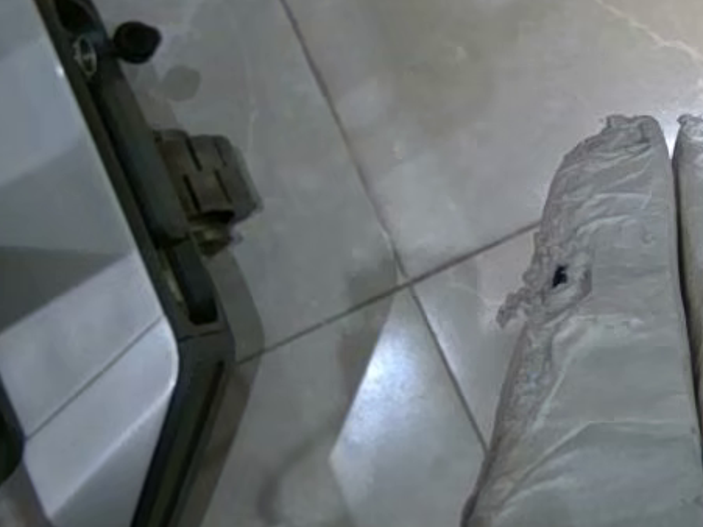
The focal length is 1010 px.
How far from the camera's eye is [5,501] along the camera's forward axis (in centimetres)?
53.3

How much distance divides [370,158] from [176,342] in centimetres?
21.4

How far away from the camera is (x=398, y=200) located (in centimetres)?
66.9

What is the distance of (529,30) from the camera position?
2.122 ft

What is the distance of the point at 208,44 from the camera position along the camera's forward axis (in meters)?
0.700

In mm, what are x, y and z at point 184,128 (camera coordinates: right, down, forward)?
(-106, -90, 704)

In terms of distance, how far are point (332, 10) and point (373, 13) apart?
2.7 centimetres

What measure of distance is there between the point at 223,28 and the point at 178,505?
0.311m

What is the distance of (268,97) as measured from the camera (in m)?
0.691

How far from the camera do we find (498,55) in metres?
0.652

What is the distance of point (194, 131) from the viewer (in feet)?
2.306

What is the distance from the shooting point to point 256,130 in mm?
693

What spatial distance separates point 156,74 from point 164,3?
4.7 centimetres

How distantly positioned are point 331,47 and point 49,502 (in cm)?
32.4

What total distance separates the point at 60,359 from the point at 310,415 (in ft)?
0.674

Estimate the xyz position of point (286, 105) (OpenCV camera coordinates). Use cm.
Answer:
(-4.0, -10.5, 68.8)

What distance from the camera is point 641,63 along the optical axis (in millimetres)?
628

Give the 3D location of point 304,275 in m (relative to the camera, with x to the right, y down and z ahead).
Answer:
(-0.027, 0.007, 0.686)
